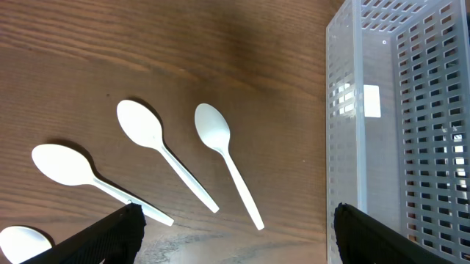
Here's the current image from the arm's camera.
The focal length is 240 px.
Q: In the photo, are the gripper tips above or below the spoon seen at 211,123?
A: below
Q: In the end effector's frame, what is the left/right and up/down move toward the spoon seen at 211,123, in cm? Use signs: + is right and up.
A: (-3.1, -4.7)
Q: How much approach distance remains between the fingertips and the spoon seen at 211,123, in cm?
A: 19.8
